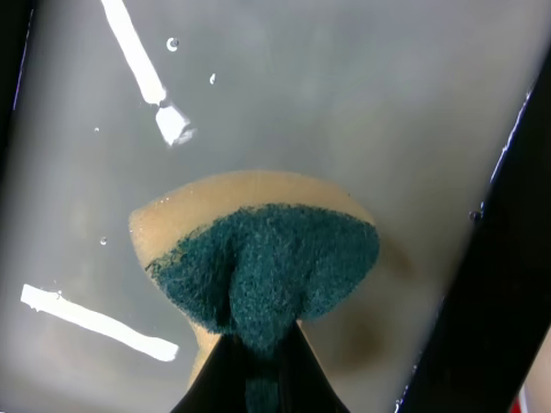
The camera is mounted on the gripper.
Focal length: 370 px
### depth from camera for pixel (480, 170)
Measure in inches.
5.2in

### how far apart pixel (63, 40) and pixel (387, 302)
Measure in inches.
6.0in

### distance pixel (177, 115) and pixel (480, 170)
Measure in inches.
4.3in

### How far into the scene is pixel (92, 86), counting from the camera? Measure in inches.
5.2in

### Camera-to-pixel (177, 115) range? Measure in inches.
5.2in

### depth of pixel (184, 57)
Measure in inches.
5.1in

